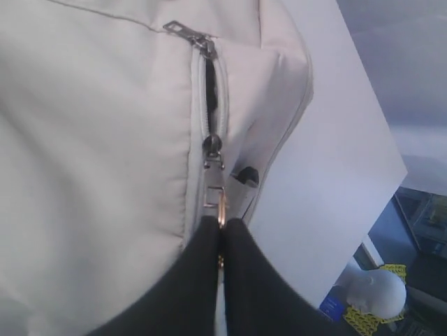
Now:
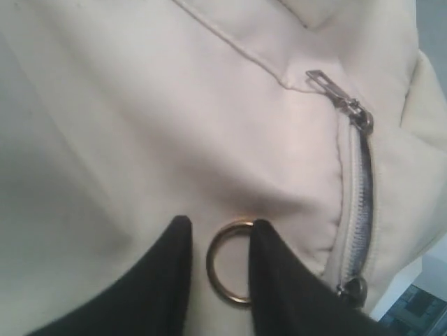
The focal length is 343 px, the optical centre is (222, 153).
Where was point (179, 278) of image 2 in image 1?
on the gripper
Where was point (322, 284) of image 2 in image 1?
on the gripper
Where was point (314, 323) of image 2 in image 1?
on the gripper
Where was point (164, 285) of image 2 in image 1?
on the gripper
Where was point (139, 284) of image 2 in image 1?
on the gripper
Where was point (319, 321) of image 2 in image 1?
on the gripper
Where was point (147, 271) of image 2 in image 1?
on the gripper
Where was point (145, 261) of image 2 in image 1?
on the gripper
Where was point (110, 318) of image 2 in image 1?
on the gripper
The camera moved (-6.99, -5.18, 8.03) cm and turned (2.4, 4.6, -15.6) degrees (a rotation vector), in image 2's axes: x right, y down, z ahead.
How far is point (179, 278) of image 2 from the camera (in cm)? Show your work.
Same point in image 1: it moves with the camera, so can't triangulate
Depth by eye ≈ 9.0 cm
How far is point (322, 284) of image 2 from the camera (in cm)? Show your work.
Same point in image 1: it moves with the camera, so can't triangulate
Depth by eye ≈ 8.0 cm
